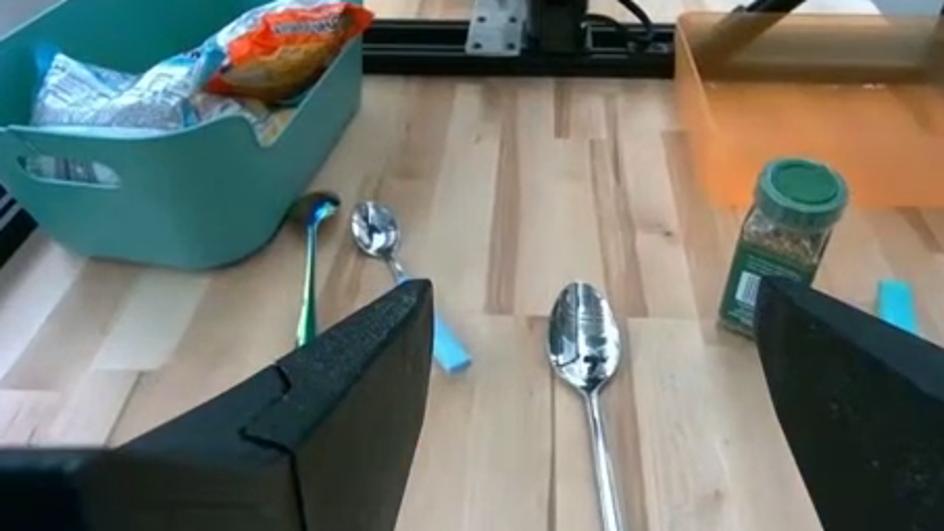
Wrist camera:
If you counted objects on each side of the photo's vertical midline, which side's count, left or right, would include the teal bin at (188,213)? Left.
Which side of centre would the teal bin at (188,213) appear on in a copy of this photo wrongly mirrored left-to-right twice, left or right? Left.
